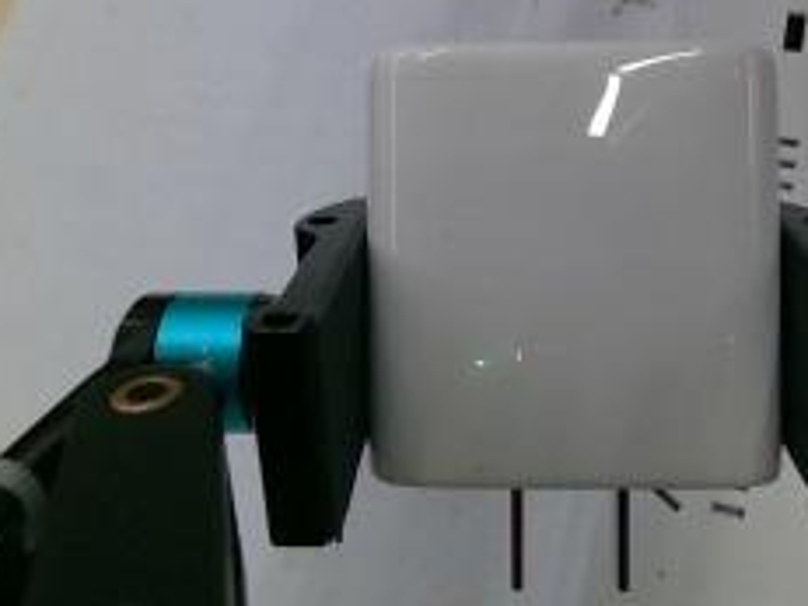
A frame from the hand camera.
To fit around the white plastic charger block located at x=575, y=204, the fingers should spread 4.6 cm.
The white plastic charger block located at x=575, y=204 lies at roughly 8.5 cm from the camera.
